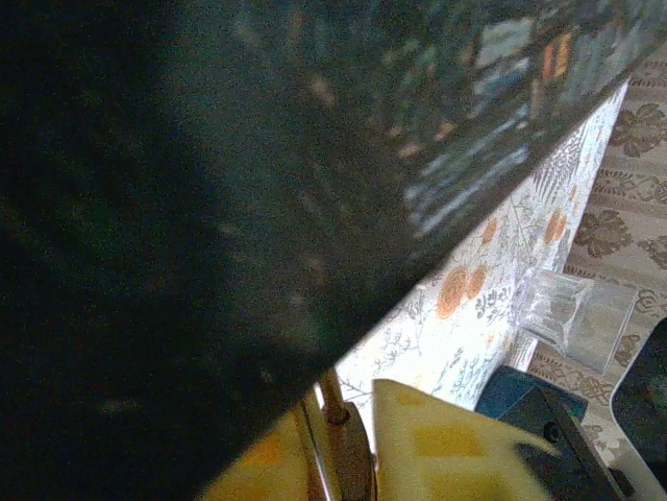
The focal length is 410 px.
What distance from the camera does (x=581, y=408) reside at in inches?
15.25

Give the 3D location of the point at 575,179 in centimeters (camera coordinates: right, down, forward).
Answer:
(26.1, -7.9, 44.0)

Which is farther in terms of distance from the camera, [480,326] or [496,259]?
[480,326]

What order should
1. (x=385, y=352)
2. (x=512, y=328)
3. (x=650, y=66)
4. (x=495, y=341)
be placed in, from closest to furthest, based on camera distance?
(x=385, y=352) < (x=495, y=341) < (x=512, y=328) < (x=650, y=66)

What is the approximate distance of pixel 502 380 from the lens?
418mm

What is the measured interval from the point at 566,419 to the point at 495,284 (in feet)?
0.691

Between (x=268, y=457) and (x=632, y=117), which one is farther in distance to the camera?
(x=632, y=117)

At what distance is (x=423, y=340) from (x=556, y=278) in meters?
0.193

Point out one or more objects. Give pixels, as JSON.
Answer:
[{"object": "clear cup", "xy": [573, 318]}]

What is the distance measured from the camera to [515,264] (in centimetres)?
36.7

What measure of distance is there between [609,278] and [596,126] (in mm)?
226

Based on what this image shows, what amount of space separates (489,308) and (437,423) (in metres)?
0.300

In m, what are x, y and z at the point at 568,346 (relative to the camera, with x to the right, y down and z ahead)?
(0.207, 0.085, 0.360)

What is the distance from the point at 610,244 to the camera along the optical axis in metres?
0.549

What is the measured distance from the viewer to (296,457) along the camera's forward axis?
62 millimetres

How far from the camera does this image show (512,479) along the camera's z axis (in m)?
0.055

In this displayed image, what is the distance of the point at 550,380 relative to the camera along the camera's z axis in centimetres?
59.5

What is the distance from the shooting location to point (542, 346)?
603 mm
